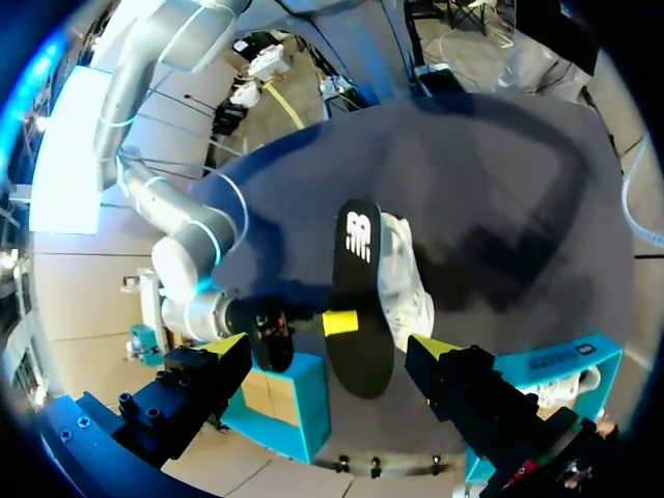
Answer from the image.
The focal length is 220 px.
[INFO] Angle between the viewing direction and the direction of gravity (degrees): 25
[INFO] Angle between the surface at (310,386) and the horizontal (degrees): 89
